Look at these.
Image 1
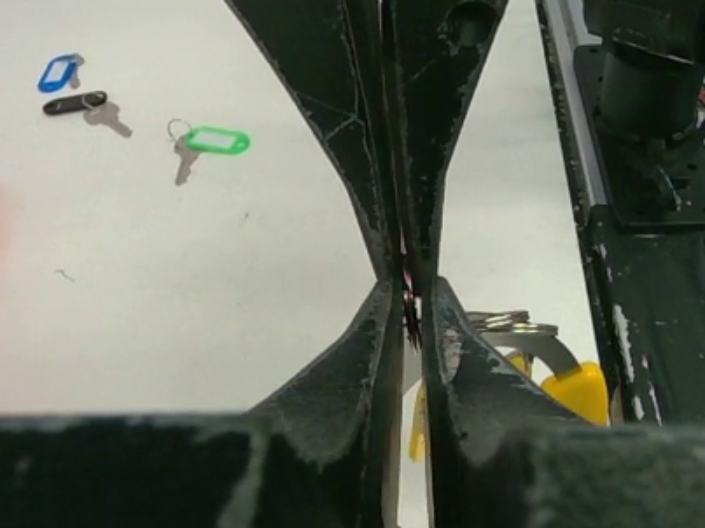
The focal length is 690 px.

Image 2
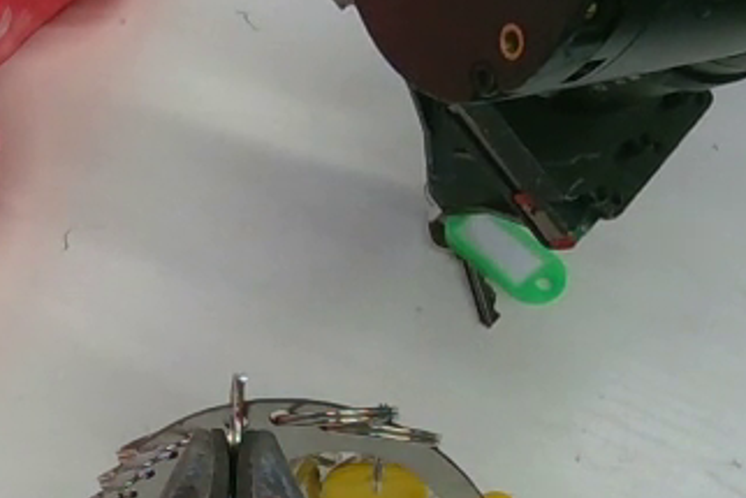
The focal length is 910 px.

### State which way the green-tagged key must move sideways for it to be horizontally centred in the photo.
Left

